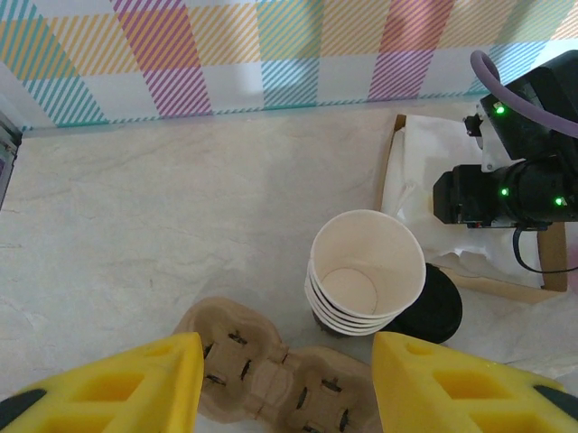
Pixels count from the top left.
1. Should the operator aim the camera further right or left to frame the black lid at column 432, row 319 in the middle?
Right
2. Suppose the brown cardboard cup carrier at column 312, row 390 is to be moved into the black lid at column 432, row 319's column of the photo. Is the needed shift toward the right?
Yes
